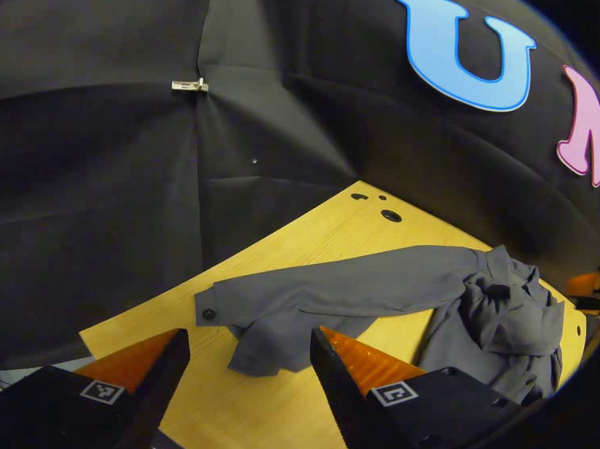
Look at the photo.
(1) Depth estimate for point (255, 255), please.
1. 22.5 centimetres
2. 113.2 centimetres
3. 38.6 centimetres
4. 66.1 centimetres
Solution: 3.
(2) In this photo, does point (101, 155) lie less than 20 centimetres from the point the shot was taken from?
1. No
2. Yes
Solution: 1.
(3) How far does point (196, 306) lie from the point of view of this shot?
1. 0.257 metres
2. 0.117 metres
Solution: 1.
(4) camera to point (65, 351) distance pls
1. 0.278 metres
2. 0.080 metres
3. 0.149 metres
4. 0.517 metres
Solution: 4.
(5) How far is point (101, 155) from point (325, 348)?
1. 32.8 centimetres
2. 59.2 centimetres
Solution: 2.
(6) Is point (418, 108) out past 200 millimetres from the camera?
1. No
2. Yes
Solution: 2.
